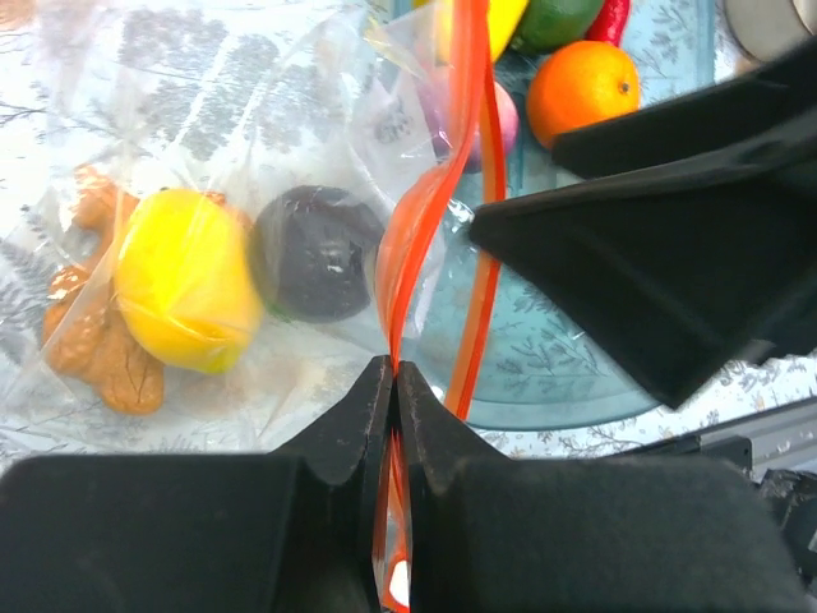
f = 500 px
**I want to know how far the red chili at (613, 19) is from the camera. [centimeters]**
It's roughly 37.1 centimeters from the lens.

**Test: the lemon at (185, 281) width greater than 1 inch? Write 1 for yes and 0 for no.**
1

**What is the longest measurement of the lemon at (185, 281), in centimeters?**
I'd guess 8.8 centimeters.

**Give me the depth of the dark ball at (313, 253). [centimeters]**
The camera is 25.2 centimeters from the dark ball at (313, 253).

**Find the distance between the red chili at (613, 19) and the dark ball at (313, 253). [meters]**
I'd say 0.303 meters.

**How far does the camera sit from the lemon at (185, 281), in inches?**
Estimated at 8.9 inches.

